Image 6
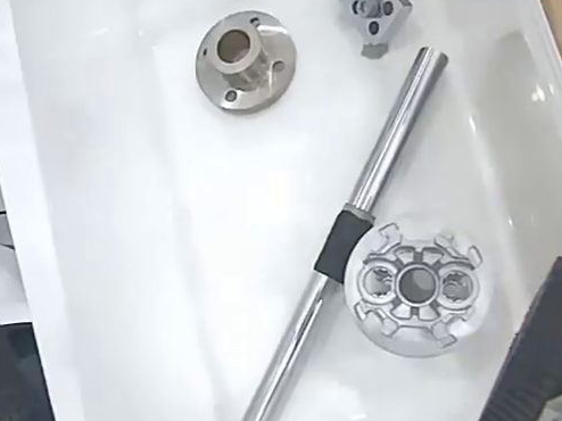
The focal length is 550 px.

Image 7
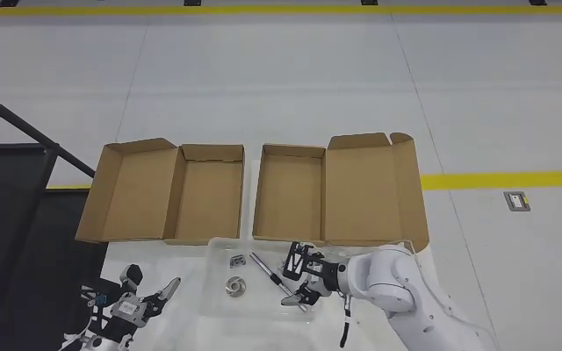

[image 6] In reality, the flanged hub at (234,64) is 57 mm wide.
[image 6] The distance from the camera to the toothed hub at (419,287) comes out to 225 mm.
